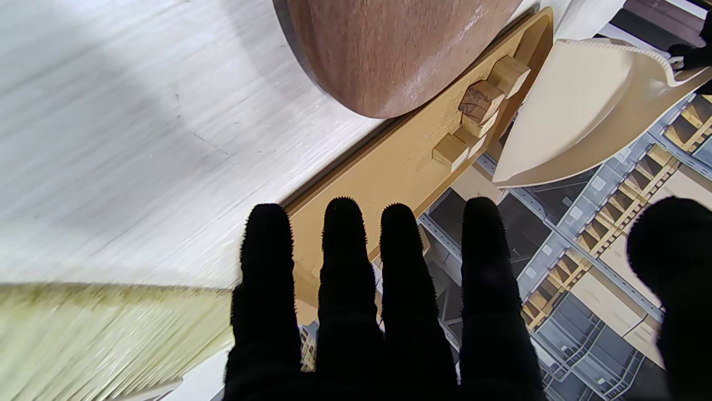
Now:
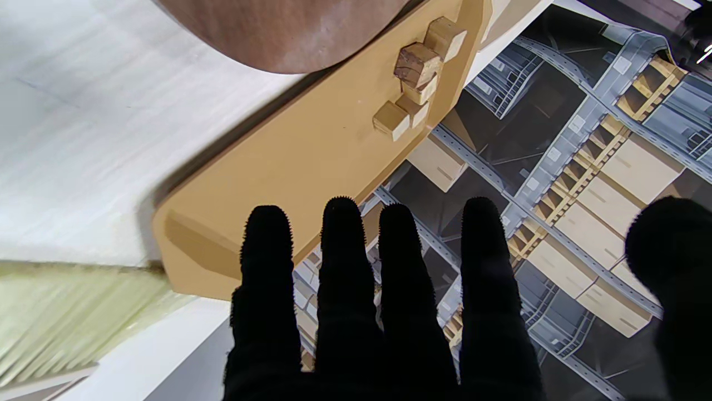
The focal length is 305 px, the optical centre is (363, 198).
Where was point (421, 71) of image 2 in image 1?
[488, 108]
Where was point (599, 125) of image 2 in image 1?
[646, 154]
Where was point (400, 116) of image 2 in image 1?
[460, 148]
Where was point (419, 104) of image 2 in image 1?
[478, 137]
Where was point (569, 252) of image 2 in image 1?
[616, 284]
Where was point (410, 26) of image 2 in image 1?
[481, 66]
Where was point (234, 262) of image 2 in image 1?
[300, 285]
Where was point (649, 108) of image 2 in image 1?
[700, 139]
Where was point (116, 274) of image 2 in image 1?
[215, 296]
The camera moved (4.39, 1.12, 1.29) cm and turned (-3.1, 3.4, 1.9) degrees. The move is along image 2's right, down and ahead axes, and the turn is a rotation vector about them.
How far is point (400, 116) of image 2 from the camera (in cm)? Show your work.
In image 1: (460, 148)
Lens distortion: small
Without the rotation = (460, 148) rotated by (3.1, -3.4, -1.9) degrees = (439, 129)
Disparity in x = 439 - 400 = 39 px
Pixels from centre = 439 - 363 = 76 px
Depth = (focal length × move right - pixels from centre × move ahead) / disparity = (305 × 4.39 - 76 × 1.29) / 39 = (1338.95 - 98.04) / 39 = 1240.91 / 39 = 31.8 cm
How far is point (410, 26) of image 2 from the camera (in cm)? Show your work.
In image 1: (481, 66)
Lens distortion: small
Without the rotation = (481, 66) rotated by (3.1, -3.4, -1.9) degrees = (459, 45)
Disparity in x = 459 - 410 = 49 px
Pixels from centre = 459 - 363 = 96 px
Depth = (focal length × move right - pixels from centre × move ahead) / disparity = (305 × 4.39 - 96 × 1.29) / 49 = (1338.95 - 123.84) / 49 = 1215.11 / 49 = 24.8 cm
